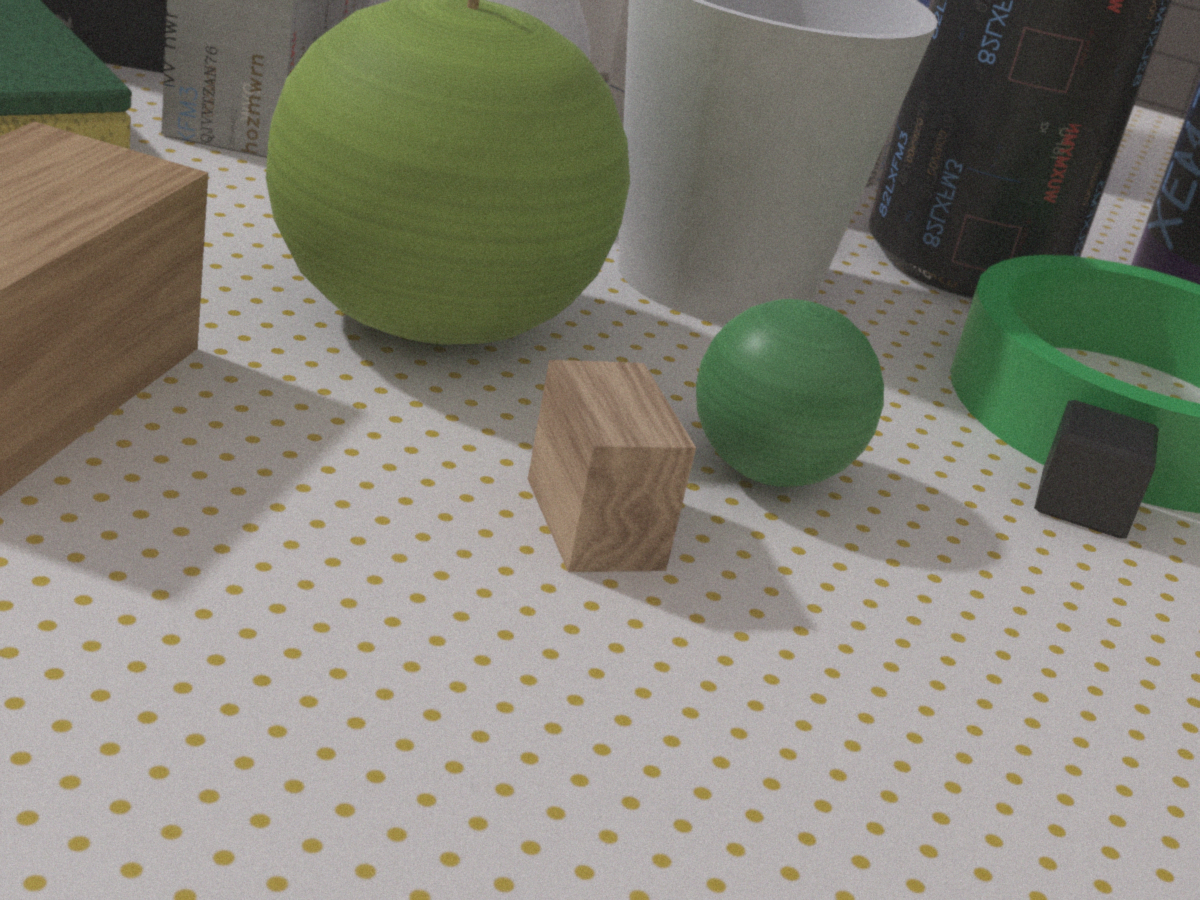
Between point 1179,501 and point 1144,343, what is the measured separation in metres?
0.083

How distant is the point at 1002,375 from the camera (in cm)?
38.3

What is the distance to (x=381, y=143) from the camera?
32.8cm

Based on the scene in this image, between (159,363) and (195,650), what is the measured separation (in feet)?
0.305

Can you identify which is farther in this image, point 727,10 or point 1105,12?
point 1105,12

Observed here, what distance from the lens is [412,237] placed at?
332 millimetres

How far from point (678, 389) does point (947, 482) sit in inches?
2.59

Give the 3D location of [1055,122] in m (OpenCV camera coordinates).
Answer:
(0.122, -0.088, 0.430)

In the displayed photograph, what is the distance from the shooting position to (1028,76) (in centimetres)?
42.5

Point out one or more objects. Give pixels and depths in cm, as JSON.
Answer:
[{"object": "ball", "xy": [789, 392], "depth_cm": 32.2}]

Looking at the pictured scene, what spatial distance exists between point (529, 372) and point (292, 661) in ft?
0.405

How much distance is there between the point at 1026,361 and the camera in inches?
14.80

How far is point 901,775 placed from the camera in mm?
269

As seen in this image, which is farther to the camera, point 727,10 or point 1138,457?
point 727,10

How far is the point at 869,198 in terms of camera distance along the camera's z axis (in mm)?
522

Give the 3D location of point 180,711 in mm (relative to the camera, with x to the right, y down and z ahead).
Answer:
(-66, 41, 251)

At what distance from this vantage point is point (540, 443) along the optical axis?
32.2 cm

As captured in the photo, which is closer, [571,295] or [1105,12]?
[571,295]
